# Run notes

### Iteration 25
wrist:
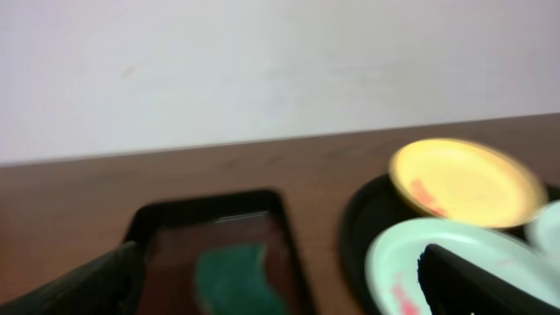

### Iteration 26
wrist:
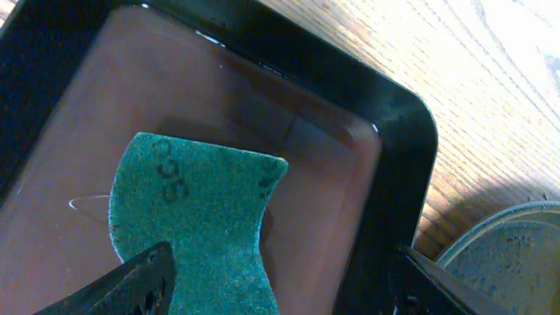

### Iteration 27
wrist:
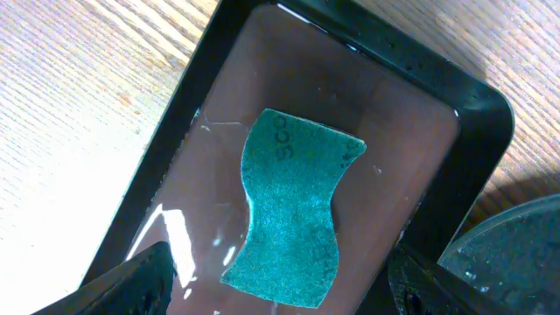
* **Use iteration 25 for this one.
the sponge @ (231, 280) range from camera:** 0.27 metres.
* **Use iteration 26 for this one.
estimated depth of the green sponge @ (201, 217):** 0.12 metres.
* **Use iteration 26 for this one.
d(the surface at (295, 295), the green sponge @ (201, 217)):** 0.08 metres.
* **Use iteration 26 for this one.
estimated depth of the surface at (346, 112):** 0.18 metres.
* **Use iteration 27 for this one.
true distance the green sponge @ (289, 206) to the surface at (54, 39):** 0.19 metres.
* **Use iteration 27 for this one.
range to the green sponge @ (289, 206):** 0.18 metres.
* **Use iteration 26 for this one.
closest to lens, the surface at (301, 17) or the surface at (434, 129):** The surface at (434, 129).
